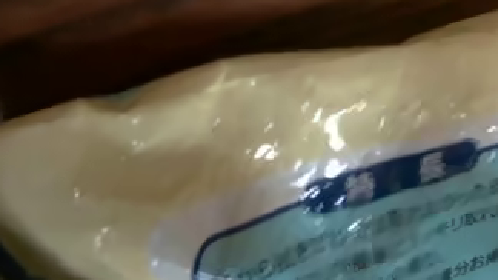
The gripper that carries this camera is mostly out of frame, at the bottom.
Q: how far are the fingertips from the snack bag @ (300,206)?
0.034 meters

